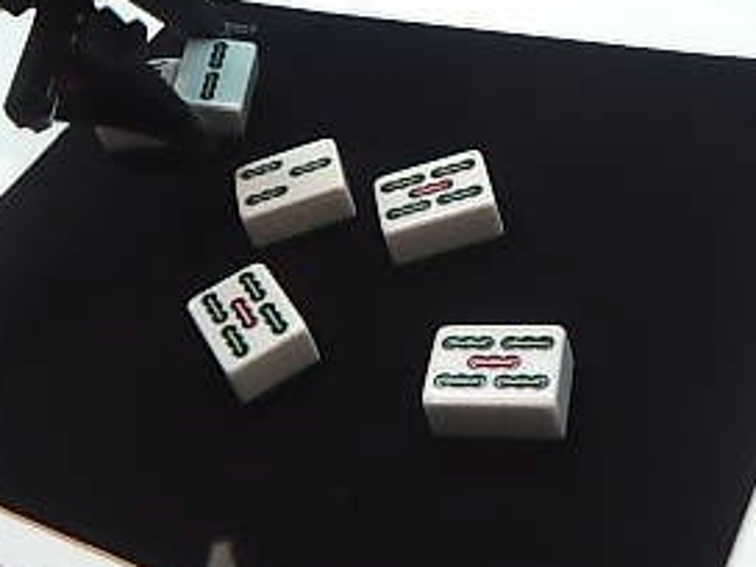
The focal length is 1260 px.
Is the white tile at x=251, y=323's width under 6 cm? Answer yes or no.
Yes
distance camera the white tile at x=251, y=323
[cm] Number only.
44.8
